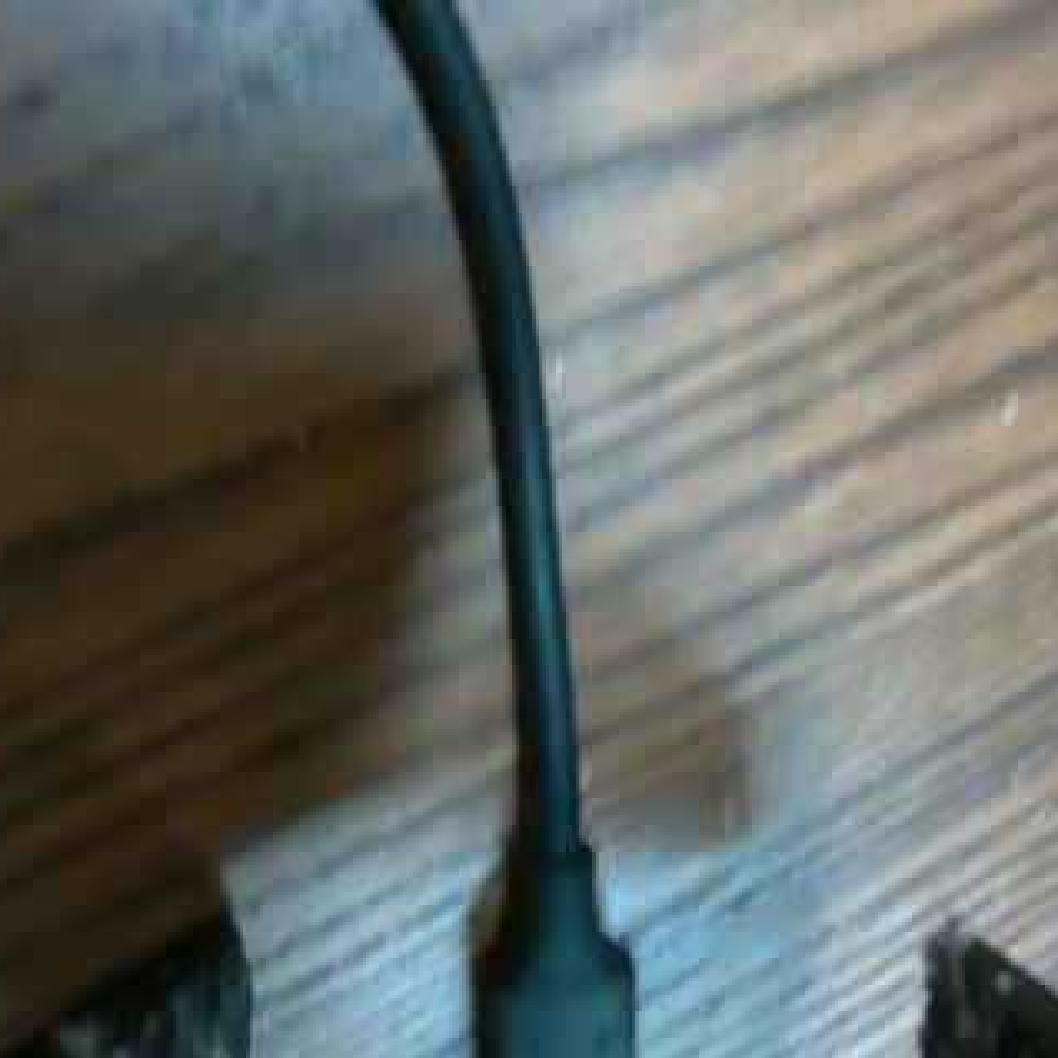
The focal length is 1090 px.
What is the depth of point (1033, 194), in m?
0.100
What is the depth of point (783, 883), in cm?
11.4
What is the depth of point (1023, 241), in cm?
10.1
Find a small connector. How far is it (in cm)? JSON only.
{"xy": [550, 969], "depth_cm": 10.3}
